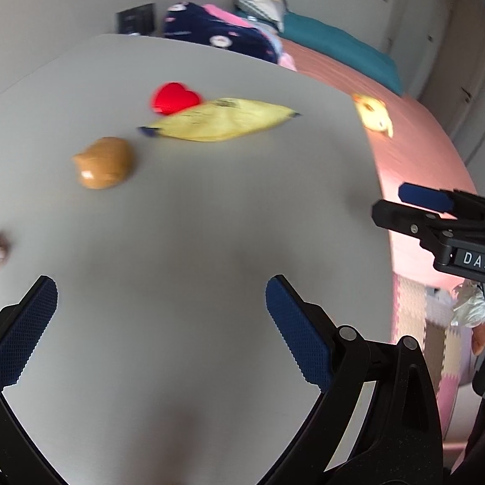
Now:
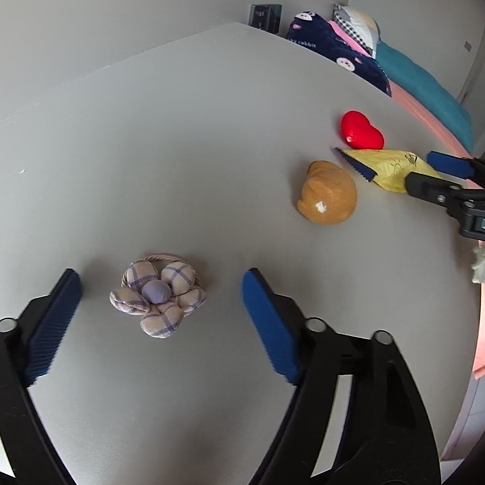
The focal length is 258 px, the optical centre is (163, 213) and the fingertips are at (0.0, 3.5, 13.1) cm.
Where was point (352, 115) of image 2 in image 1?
[165, 87]
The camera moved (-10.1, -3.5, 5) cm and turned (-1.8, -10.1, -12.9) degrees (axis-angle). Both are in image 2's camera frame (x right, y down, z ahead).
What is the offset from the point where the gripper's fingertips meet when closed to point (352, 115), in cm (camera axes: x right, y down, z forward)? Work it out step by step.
Same point in image 1: (165, 87)
Lens distortion: too large to triangulate
Depth ~ 17.2 cm
Right of the camera ~ 17.0 cm
Down from the camera ~ -8.8 cm
Offset = (right, down, depth) - fingertips = (17.0, -8.8, 17.2) - (0.0, 3.5, 13.1) = (17.0, -12.3, 4.1) cm
If I closed now, would that point be between the fingertips? no
